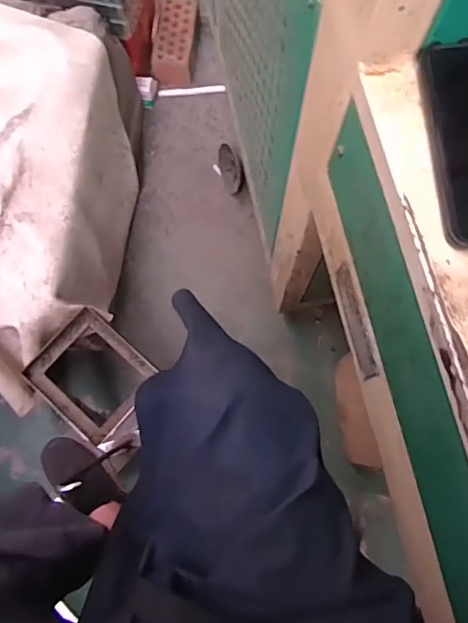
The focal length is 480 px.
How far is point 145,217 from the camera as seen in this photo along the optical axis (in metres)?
1.32

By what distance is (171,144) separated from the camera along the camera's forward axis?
4.549ft

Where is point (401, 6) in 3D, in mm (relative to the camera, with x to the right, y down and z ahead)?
(116, -212, 337)

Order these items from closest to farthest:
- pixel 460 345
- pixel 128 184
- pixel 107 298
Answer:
pixel 460 345, pixel 107 298, pixel 128 184

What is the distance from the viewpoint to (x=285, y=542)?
1.499ft

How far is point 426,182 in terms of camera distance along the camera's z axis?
363mm

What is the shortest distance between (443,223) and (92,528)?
62.5 cm

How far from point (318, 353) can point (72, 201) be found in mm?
675

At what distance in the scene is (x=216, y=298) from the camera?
1224 millimetres

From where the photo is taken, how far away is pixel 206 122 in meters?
1.42

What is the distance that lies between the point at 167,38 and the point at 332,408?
110.5 centimetres

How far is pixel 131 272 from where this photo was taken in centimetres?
126.8

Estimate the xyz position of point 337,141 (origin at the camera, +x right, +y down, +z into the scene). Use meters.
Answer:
(0.102, -0.169, 0.480)

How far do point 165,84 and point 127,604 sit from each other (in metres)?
1.30

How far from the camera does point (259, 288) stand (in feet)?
3.98

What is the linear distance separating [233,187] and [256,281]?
0.28 metres

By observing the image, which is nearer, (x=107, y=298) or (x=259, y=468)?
(x=259, y=468)

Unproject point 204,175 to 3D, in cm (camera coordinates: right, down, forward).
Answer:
(-8.3, -37.9, 135.1)

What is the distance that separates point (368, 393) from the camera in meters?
0.55

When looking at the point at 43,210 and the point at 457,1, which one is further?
the point at 43,210

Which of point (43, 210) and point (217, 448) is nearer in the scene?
point (217, 448)

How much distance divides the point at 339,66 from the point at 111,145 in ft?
2.59

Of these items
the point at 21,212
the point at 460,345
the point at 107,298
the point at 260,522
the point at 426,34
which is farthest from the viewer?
the point at 107,298
